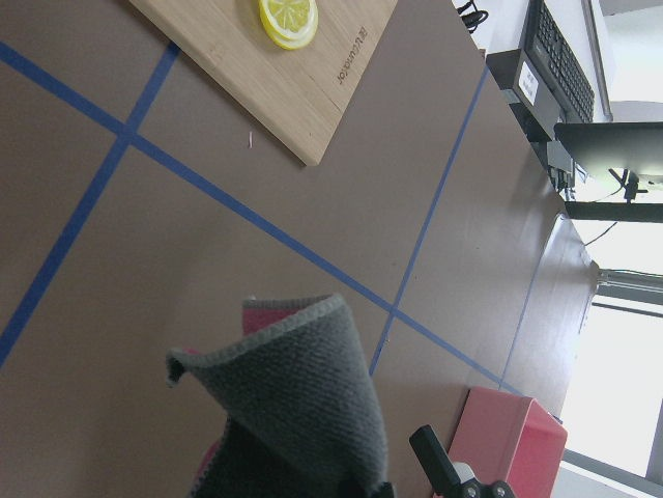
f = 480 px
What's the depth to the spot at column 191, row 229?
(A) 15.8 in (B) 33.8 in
A
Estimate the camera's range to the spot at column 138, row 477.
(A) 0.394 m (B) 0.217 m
A
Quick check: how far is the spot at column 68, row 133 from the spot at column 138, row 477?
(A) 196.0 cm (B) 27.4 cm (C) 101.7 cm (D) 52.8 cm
B
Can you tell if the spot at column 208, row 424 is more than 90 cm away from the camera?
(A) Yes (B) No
B
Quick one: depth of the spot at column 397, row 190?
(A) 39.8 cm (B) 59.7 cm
B
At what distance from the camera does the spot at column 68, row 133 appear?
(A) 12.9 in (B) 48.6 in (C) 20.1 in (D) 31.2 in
A
